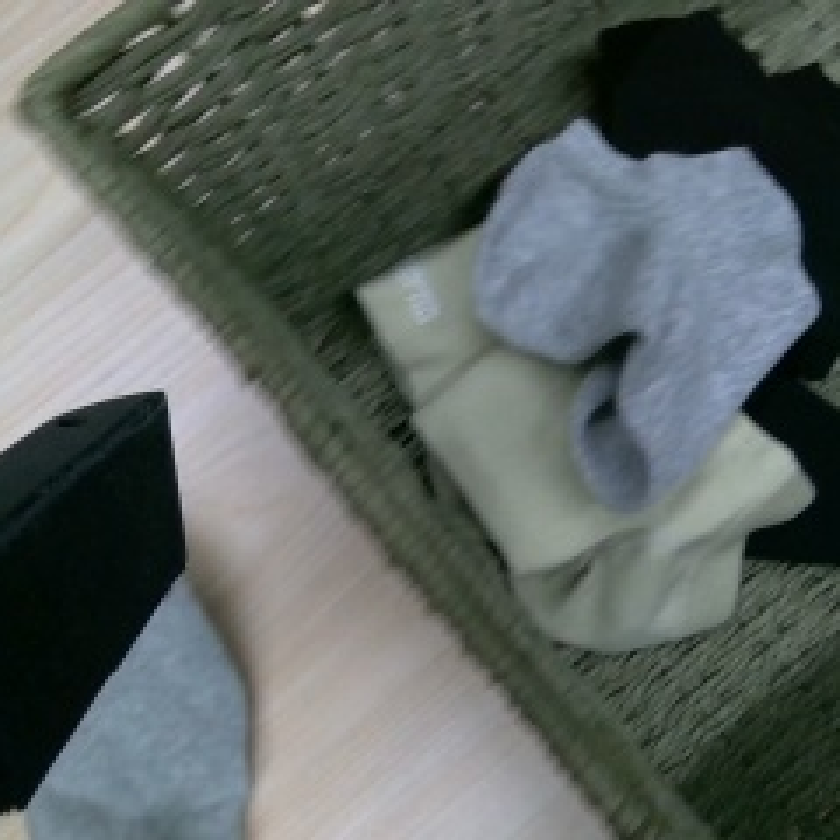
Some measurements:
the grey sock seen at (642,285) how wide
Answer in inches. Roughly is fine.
3 in

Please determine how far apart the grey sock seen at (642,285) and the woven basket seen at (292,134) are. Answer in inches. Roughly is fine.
4 in

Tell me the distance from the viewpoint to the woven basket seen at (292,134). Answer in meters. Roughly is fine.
0.20 m

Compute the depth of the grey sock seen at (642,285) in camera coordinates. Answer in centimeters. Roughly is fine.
19 cm

